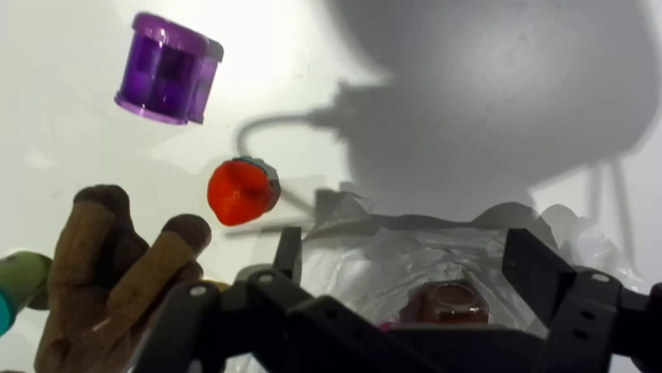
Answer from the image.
To grasp the purple container, what opening width is needed (millimetres)? Reply in plain English. Best guess: 57 millimetres.
What's the distance to the red strawberry toy from the camera position (millimetres)? Reply in plain English. 261 millimetres or so.
